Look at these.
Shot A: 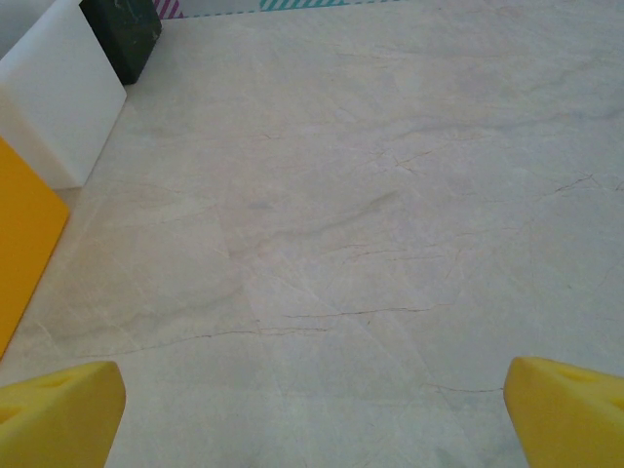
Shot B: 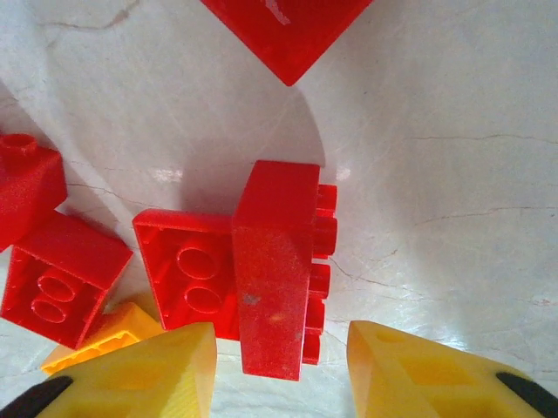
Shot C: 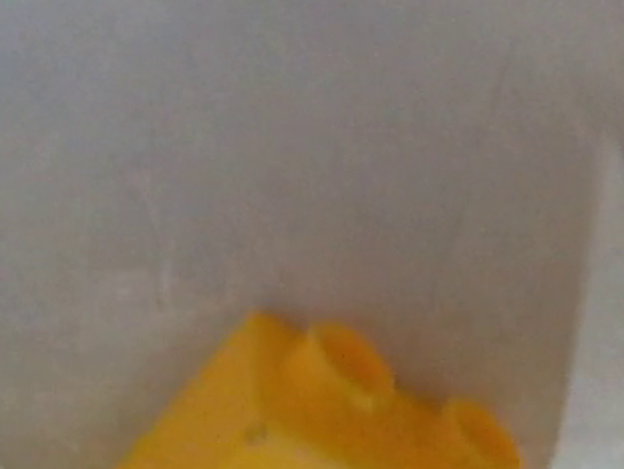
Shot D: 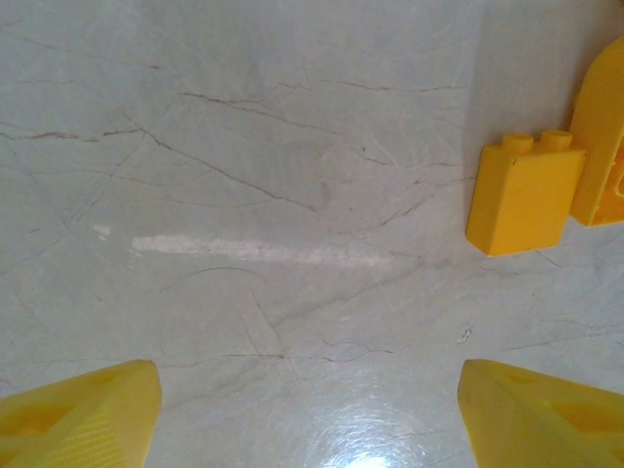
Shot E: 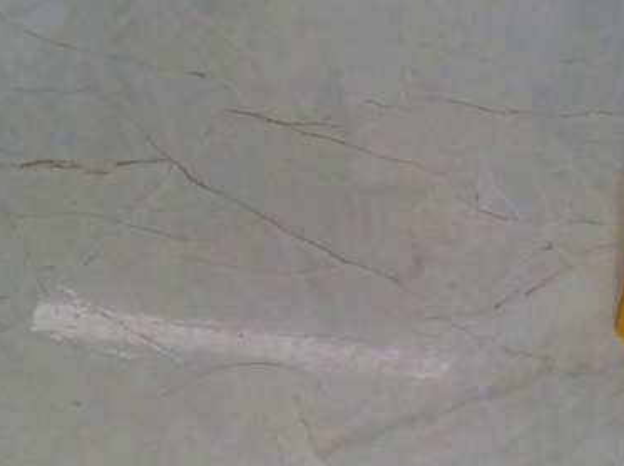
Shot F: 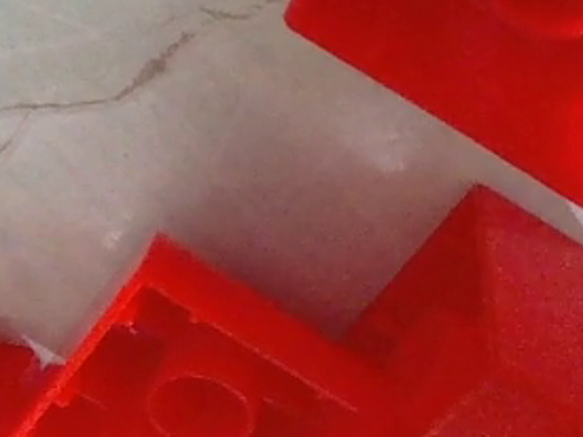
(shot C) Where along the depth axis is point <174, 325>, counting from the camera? 0.075 meters.
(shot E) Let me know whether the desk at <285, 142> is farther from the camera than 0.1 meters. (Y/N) Y.
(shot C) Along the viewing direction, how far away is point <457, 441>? 0.074 meters.
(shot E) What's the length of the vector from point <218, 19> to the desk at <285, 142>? 0.027 meters.
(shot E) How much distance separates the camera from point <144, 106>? 0.127 meters.
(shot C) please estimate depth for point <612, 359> 0.080 meters.
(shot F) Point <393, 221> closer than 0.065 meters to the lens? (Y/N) N.
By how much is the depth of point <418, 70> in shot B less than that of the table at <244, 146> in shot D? 0.034 meters.
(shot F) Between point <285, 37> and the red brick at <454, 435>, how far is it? 0.046 meters.
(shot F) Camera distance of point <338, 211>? 0.103 meters.
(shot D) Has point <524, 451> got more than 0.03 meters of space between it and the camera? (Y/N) Y.
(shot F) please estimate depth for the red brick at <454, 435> 0.079 meters.
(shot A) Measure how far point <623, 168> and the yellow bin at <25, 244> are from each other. 0.309 meters.
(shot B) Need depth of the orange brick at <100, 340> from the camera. 0.130 meters.
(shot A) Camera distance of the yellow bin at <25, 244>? 0.190 meters.
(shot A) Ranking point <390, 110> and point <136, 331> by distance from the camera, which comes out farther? Point <390, 110>.
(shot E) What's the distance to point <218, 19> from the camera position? 0.125 meters.
